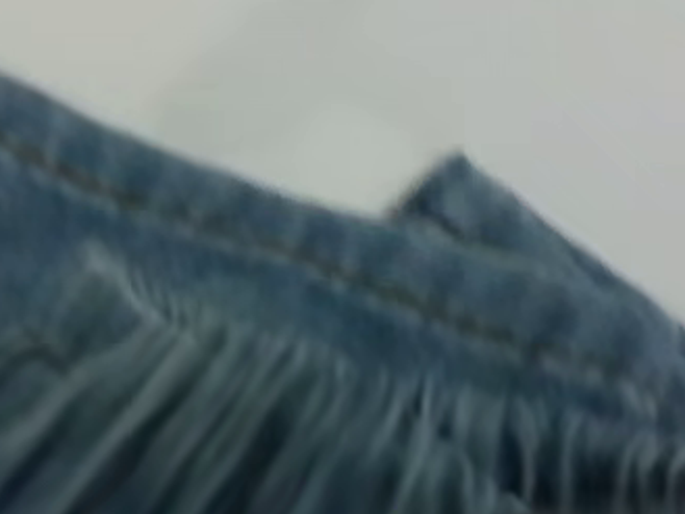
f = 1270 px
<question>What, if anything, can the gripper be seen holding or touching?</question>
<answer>No gripper is visible in the photo, so it cannot be seen holding or touching anything.</answer>
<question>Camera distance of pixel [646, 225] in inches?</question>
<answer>about 12 in</answer>
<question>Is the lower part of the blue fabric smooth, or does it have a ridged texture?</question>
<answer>The lower part of the blue fabric has a ridged texture.</answer>
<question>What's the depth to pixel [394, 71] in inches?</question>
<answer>about 13 in</answer>
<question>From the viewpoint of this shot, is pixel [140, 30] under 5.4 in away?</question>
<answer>no</answer>
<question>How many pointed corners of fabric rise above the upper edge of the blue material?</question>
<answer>One corner</answer>
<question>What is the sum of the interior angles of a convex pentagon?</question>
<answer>540 degrees</answer>
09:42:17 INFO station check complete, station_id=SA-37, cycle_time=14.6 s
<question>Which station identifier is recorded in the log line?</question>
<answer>SA-37</answer>
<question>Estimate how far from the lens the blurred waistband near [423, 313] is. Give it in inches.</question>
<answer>about 12 in</answer>
